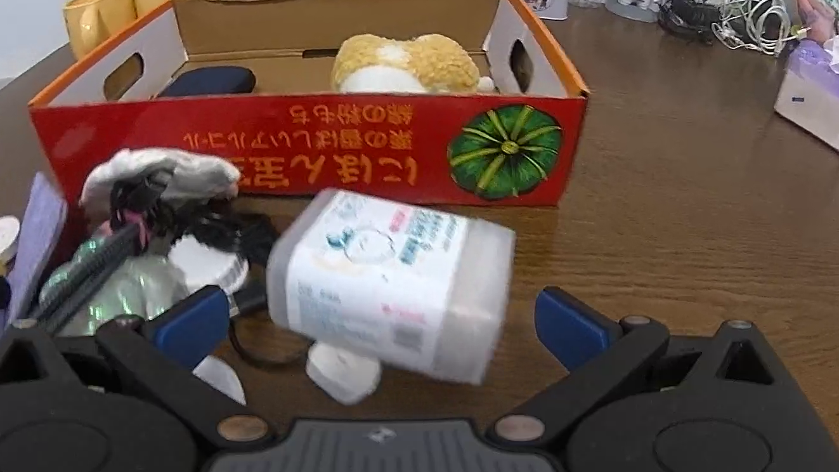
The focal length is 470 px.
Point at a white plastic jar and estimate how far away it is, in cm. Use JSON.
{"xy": [392, 282], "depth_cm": 15.6}
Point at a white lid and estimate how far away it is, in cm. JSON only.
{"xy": [208, 263], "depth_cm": 20.9}
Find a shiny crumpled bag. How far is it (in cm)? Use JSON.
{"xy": [129, 292], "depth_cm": 16.1}
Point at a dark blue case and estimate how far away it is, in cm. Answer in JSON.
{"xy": [208, 82], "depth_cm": 34.8}
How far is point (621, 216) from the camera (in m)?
0.251
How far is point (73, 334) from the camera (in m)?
0.139
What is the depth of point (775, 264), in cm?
20.9
